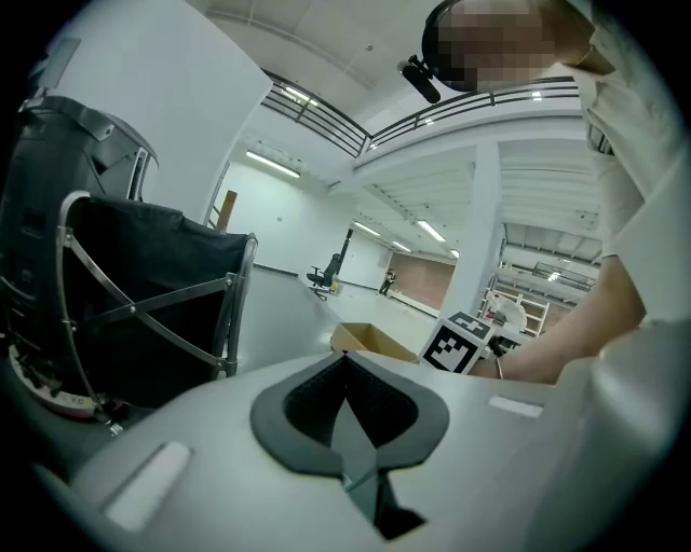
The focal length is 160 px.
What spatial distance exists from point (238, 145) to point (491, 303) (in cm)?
488.6

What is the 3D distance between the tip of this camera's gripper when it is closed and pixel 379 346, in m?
1.512

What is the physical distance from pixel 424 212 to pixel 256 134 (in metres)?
3.906

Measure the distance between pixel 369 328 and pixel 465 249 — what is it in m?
1.122

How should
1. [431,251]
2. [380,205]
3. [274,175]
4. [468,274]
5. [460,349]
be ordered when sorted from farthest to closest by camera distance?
[431,251] > [380,205] > [274,175] > [468,274] > [460,349]

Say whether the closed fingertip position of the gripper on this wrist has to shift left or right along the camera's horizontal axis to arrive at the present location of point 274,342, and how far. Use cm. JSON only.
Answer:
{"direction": "left", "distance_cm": 59.0}

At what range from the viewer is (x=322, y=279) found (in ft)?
12.132

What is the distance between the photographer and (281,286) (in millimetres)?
2901

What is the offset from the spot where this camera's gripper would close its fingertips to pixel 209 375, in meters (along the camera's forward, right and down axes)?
(0.221, -0.383, 0.233)

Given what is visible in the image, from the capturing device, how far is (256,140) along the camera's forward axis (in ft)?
7.960

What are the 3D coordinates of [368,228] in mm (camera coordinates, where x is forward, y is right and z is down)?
(5117, 760, -1454)

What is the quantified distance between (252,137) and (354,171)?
205.2cm

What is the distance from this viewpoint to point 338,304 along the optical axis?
3.839 meters

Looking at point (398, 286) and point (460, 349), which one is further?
point (398, 286)

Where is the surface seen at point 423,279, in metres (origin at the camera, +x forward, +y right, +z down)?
(5.467, 2.794, 0.241)

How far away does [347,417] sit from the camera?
2.445ft

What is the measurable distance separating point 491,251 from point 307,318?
1.989 metres

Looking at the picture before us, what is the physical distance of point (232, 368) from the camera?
13.22 inches

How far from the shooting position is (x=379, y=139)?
2.842 metres

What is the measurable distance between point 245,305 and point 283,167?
2.748m

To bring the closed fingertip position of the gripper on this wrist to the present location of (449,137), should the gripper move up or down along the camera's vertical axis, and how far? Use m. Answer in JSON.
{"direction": "up", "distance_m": 1.576}

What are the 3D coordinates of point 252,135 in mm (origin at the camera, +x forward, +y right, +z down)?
(2125, -1633, -2430)

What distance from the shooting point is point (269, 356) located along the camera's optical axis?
1035 mm

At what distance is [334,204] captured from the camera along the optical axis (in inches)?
164.91

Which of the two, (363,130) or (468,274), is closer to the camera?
(468,274)

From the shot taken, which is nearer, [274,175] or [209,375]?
[209,375]

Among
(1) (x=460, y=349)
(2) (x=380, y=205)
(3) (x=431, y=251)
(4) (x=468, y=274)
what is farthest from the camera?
(3) (x=431, y=251)
